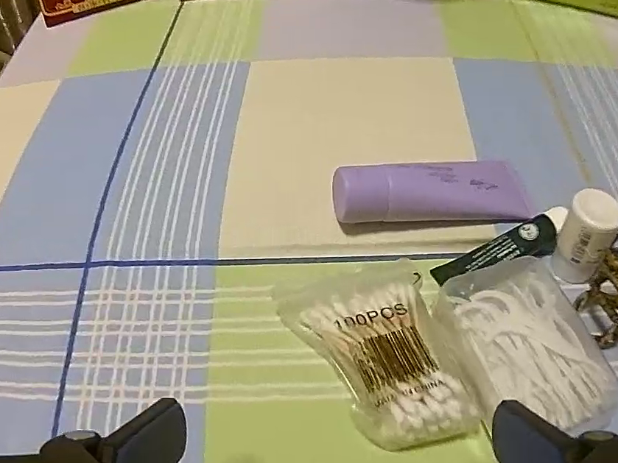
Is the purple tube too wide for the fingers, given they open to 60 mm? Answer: No
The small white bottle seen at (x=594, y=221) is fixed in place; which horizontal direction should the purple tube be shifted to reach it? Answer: Right
